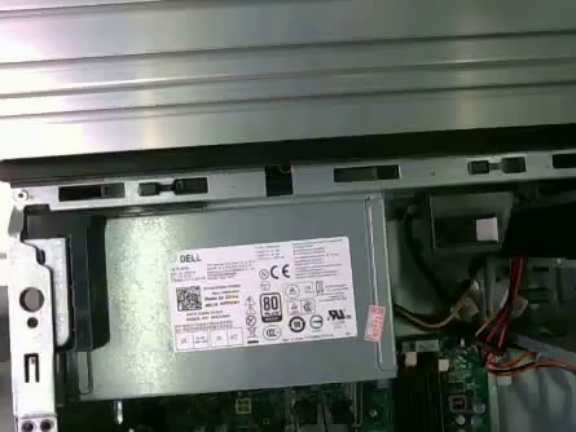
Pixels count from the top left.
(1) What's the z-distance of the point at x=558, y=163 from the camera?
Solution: The depth is 21.2 centimeters.
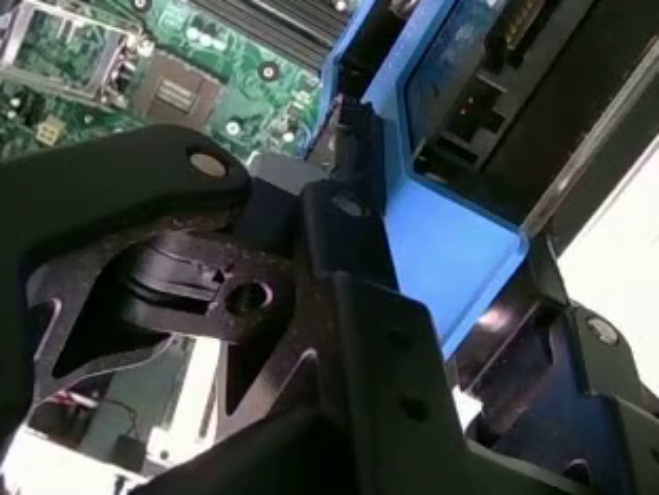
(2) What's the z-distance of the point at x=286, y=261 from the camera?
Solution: The depth is 11.0 centimeters.
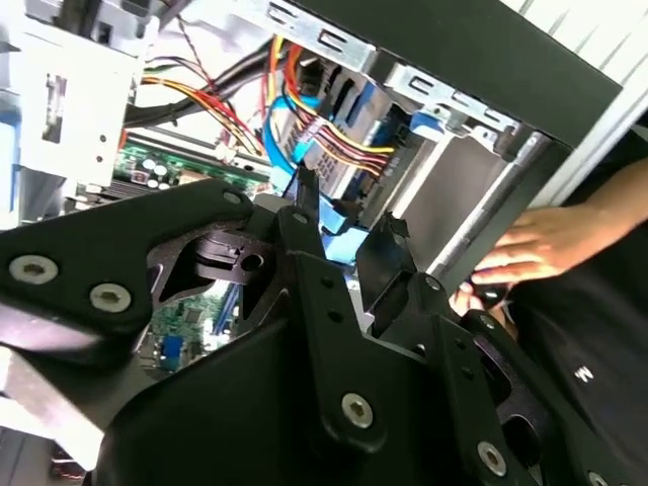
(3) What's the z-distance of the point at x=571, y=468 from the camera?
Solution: The depth is 7.8 centimeters.
